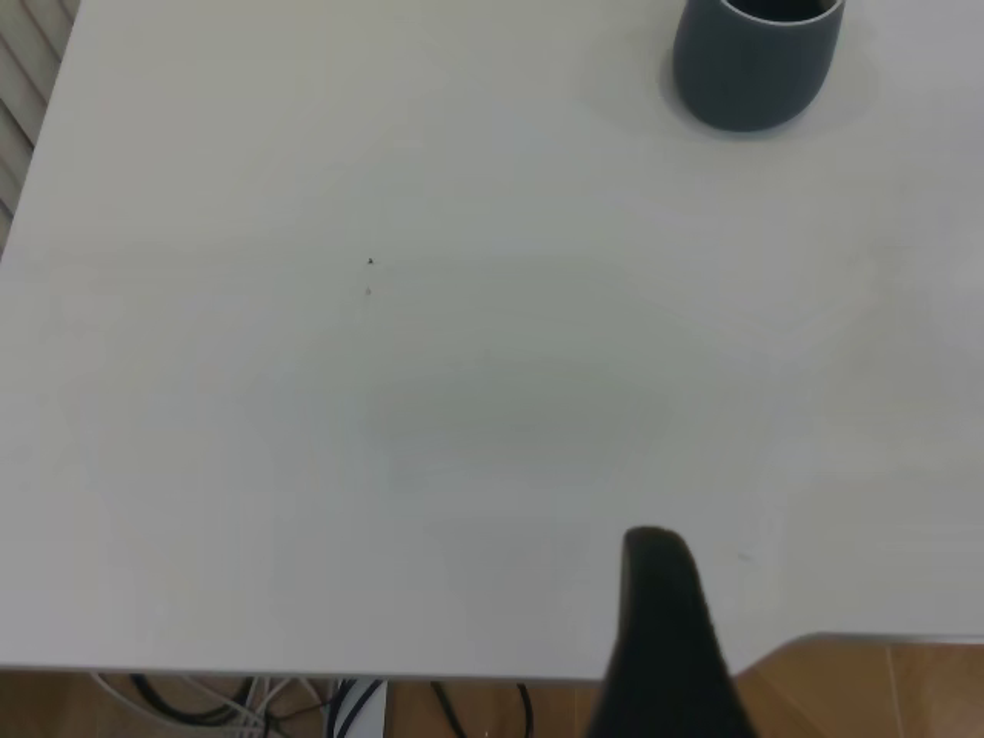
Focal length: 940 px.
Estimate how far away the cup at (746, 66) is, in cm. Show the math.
Real size ≈ 9.3 cm
Edge pixels: (672, 66), (829, 66)
Apparent size = 829 - 672 = 157 px
Distance = focal length * real size / apparent size = 940 * 9.3 / 157 = 55.7 cm
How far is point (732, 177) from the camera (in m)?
0.58
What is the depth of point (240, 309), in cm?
54.9
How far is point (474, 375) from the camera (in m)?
0.53
